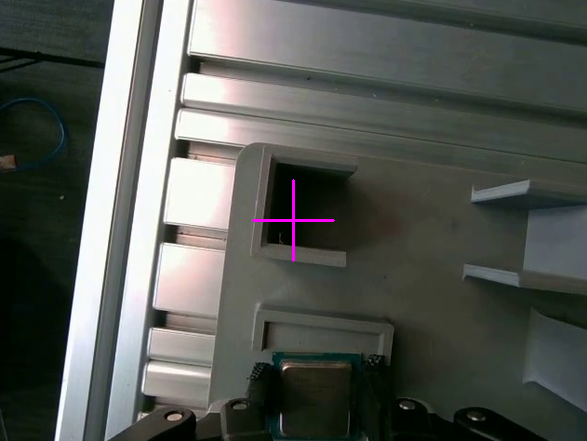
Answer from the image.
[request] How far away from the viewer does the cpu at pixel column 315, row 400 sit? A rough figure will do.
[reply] I'd estimate 15 cm.
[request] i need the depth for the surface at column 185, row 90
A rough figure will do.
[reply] Roughly 17 cm.
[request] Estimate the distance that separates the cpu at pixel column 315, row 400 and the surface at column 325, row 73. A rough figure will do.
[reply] Just about 15 cm.
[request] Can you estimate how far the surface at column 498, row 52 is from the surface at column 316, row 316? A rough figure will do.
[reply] Around 15 cm.
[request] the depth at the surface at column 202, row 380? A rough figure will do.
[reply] About 17 cm.
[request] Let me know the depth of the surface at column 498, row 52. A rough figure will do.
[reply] Roughly 18 cm from the viewpoint.
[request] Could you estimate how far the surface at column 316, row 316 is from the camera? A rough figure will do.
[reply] Looks like 16 cm.
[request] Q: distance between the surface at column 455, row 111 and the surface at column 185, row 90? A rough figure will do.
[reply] About 13 cm, straight-line.
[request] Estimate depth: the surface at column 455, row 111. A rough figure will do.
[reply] It's about 18 cm away.
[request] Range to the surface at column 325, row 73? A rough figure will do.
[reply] The camera is 17 cm from the surface at column 325, row 73.
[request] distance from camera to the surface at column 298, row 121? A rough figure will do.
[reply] 17 cm from the camera.
